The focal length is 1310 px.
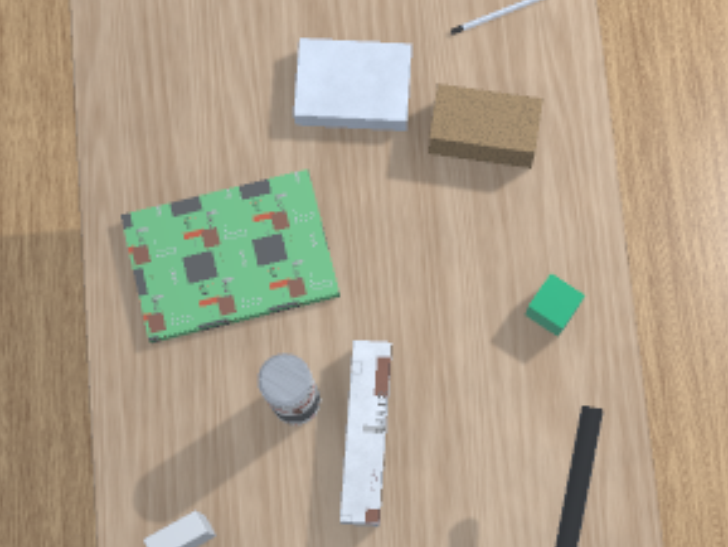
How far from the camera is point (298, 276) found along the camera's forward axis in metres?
1.43

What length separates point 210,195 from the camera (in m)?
1.46

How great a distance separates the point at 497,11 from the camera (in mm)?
1512

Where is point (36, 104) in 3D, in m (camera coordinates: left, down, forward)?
(0.535, -0.272, 2.191)

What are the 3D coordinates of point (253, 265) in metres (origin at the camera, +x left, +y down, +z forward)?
(0.121, -0.007, 1.436)

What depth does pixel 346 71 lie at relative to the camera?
4.837ft

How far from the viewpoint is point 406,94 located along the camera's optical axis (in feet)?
4.80

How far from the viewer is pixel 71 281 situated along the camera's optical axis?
211.2 cm

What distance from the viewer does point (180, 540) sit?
51.65 inches

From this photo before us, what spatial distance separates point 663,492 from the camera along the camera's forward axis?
6.520 ft

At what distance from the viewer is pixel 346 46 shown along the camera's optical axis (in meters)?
1.48
